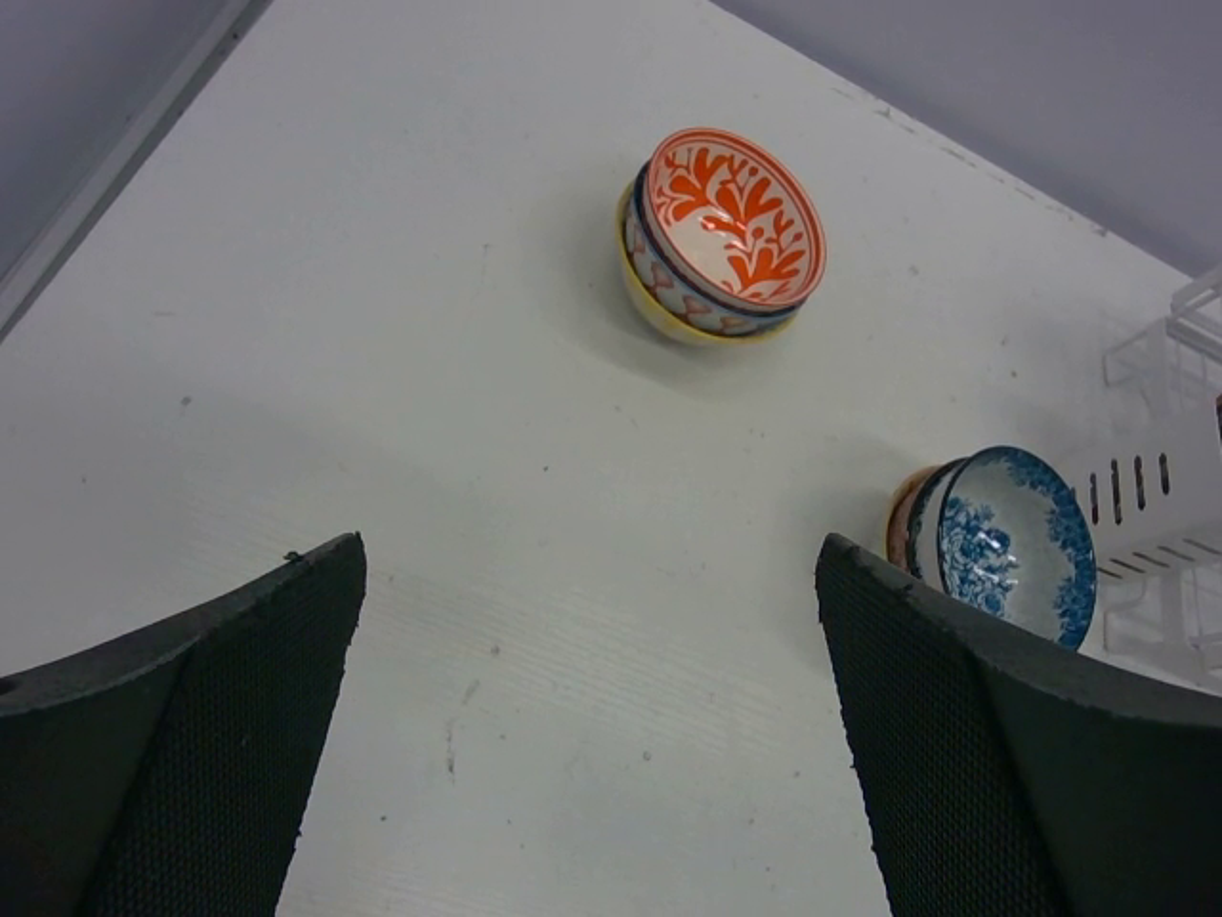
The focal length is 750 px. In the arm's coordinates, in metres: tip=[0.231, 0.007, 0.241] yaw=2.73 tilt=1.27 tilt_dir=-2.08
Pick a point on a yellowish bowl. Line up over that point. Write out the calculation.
Yellowish bowl: at (673, 325)
Where the gripper would land: (442, 701)
Gap right in the picture ≈ 0.099 m
Gap up in the picture ≈ 0.196 m
Picture right, in the arm's axes = (cos(yaw), sin(yaw)) = (cos(2.73), sin(2.73)) = (-0.916, 0.400)
Picture up, in the arm's axes = (-sin(yaw), cos(yaw)) = (-0.400, -0.916)
Move = gap right · picture right + gap up · picture up = 0.099 · (-0.916, 0.400) + 0.196 · (-0.400, -0.916) = (-0.169, -0.140) m
New position = tip + move = (0.231, 0.007) + (-0.169, -0.140) = (0.062, -0.133) m
Distance to move = √((-0.169)² + (-0.140)²) = 0.219 m
Lined up already (within 0.02 m)? 0.219 ≥ 0.02, so no
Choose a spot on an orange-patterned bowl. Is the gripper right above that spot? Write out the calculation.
Orange-patterned bowl: at (732, 218)
Where the gripper would land: (442, 701)
Gap right in the picture ≈ 0.140 m
Gap up in the picture ≈ 0.282 m
Picture right, in the arm's axes = (cos(yaw), sin(yaw)) = (cos(2.73), sin(2.73)) = (-0.916, 0.400)
Picture up, in the arm's axes = (-sin(yaw), cos(yaw)) = (-0.400, -0.916)
Move = gap right · picture right + gap up · picture up = 0.140 · (-0.916, 0.400) + 0.282 · (-0.400, -0.916) = (-0.241, -0.202) m
New position = tip + move = (0.231, 0.007) + (-0.241, -0.202) = (-0.010, -0.195) m
Distance to move = √((-0.241)² + (-0.202)²) = 0.314 m
Lined up (within 0.02 m)? 0.314 ≥ 0.02, so no
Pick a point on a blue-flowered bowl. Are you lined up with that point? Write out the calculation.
Blue-flowered bowl: at (1016, 553)
Where the gripper would land: (442, 701)
Gap right in the picture ≈ 0.315 m
Gap up in the picture ≈ 0.088 m
Picture right, in the arm's axes = (cos(yaw), sin(yaw)) = (cos(2.73), sin(2.73)) = (-0.916, 0.400)
Picture up, in the arm's axes = (-sin(yaw), cos(yaw)) = (-0.400, -0.916)
Move = gap right · picture right + gap up · picture up = 0.315 · (-0.916, 0.400) + 0.088 · (-0.400, -0.916) = (-0.324, 0.045) m
New position = tip + move = (0.231, 0.007) + (-0.324, 0.045) = (-0.093, 0.052) m
Distance to move = √((-0.324)² + 0.045²) = 0.327 m
Lined up (within 0.02 m)? 0.327 ≥ 0.02, so no
